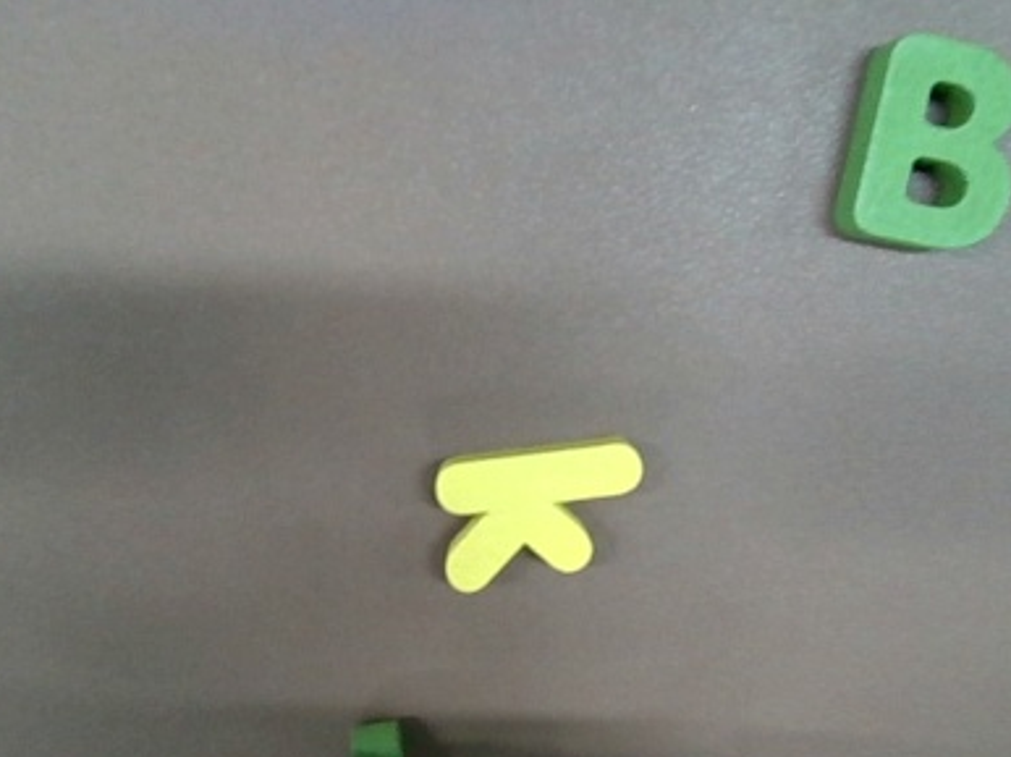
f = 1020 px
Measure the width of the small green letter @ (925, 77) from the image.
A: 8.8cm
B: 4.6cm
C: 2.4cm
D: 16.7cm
C
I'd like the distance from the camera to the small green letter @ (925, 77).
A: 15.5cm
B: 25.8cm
A
